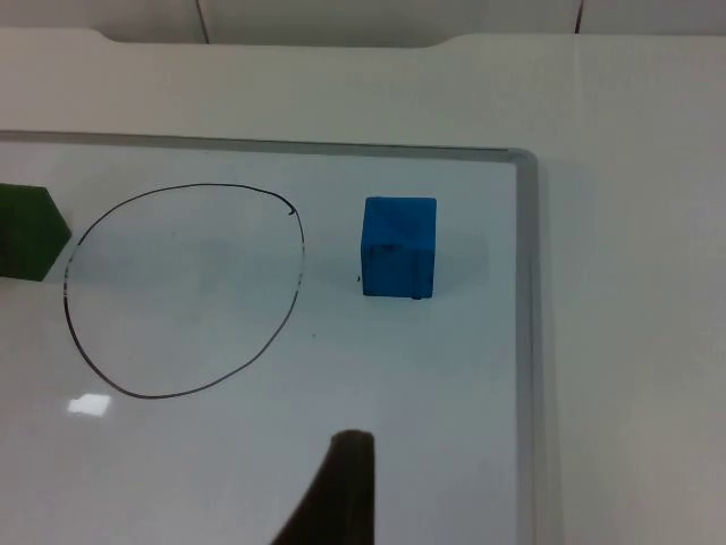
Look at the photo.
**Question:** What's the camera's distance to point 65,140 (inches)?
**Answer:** 24.4 in

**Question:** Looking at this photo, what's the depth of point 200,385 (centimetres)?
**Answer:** 43.9 cm

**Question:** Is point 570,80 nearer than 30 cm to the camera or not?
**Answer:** no

